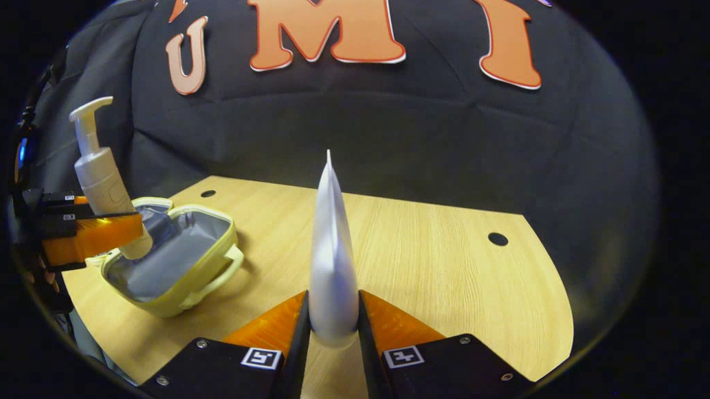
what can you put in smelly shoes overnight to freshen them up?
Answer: baking soda
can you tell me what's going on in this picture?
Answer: two grippers are working over a pale wooden table, one holding up a white pointed object and the other a pump bottle above an open case, with a dark cloth and orange letters behind.
quick q: the pale wooden bench at pixel column 436, row 266 farther from cam than pixel column 303, row 233? (Y/N)
Answer: N.
How far are pixel column 175, row 105 and the pale wooden bench at pixel column 436, row 266 from each other? A rough figure will do. Tell me briefly.
Answer: ~923 mm
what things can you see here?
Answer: pump bottle, open bag, white pointed item, grippers, table, orange letters
Estimate depth: pixel column 271, row 283. A rough figure will do. Tell me briefly.
Answer: Depth: 319 mm.
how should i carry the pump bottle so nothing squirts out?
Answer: by its body, not the pump
